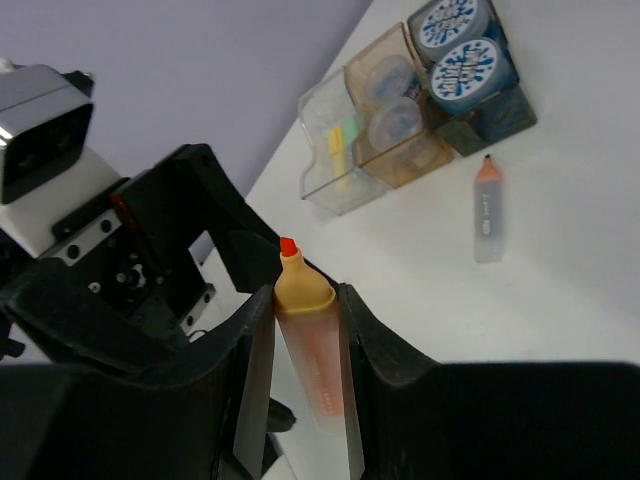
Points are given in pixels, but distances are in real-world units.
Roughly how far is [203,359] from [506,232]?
31.9 centimetres

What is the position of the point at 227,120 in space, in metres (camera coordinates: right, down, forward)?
(-0.146, -0.189, 0.610)

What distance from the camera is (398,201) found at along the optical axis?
43.3cm

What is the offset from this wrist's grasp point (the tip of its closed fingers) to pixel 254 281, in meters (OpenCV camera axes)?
(-0.037, 0.005, 0.099)

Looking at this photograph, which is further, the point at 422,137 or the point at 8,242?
the point at 422,137

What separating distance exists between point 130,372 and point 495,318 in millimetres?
276

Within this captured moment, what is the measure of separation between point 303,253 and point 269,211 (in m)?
0.118

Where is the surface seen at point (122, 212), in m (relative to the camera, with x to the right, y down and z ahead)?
(-0.097, -0.015, 0.192)

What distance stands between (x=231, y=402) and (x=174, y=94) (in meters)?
0.571

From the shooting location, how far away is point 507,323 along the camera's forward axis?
0.316 m

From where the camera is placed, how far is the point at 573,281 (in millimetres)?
293

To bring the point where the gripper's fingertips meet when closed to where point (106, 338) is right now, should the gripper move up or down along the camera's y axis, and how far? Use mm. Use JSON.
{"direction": "down", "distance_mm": 18}

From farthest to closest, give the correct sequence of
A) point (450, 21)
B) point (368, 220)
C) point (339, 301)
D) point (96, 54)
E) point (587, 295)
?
point (96, 54) > point (368, 220) > point (450, 21) > point (587, 295) > point (339, 301)

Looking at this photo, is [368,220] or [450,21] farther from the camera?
[368,220]

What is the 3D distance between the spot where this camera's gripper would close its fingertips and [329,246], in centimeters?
33.6

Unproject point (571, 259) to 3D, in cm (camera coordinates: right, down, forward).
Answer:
(19.0, 1.3, 29.9)

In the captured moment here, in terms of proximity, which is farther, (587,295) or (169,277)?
(587,295)

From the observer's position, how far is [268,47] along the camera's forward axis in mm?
581

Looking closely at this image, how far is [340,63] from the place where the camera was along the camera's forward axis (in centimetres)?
59.5

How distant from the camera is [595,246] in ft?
0.951

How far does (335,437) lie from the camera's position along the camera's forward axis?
0.394 m

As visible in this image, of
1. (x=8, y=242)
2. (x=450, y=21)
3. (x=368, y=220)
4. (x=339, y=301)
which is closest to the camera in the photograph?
(x=339, y=301)

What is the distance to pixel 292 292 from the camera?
0.440 feet

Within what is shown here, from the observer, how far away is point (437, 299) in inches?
14.36

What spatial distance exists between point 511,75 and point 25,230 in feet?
1.109

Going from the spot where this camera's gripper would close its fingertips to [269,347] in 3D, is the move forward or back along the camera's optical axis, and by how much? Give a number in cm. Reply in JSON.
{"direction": "back", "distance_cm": 3.1}

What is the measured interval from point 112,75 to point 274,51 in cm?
22.7
